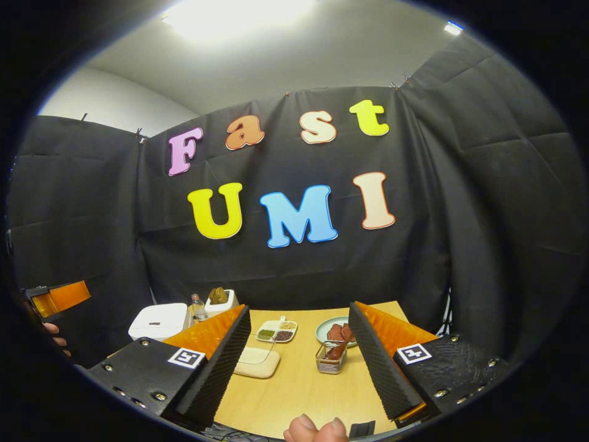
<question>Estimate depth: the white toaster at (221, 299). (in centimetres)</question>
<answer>72.4 centimetres.</answer>
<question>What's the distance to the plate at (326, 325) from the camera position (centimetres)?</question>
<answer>65.9 centimetres.</answer>
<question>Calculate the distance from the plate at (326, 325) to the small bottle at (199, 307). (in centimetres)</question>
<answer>52.7 centimetres.</answer>
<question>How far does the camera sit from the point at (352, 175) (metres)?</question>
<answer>0.903 metres.</answer>
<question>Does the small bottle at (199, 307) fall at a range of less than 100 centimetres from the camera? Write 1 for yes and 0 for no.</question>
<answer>1</answer>
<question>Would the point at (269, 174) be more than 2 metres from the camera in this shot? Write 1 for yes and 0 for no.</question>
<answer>0</answer>
